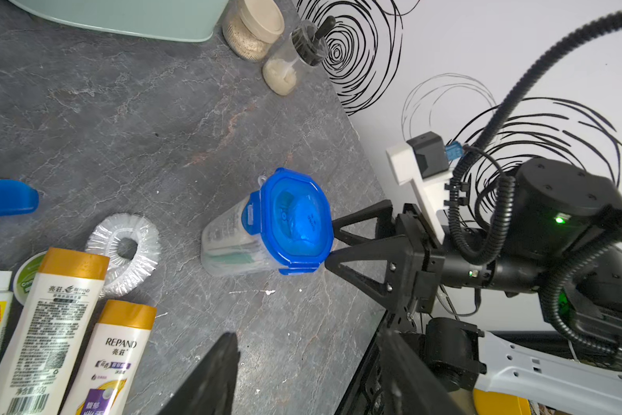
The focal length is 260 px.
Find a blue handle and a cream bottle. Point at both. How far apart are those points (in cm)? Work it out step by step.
Blue handle: pixel (0, 196), depth ≈ 20.8 cm
Cream bottle: pixel (99, 391), depth ≈ 20.1 cm
Difference in the image plane ≈ 16.4 cm
Depth difference = 20.8 - 20.1 = 0.7 cm
Distance = sqrt(difference in the image plane^2 + depth difference^2) = sqrt(16.4^2 + 0.7^2) = 16.4 cm
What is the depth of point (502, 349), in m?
0.371
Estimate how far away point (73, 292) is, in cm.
20.1
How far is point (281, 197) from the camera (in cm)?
23.1
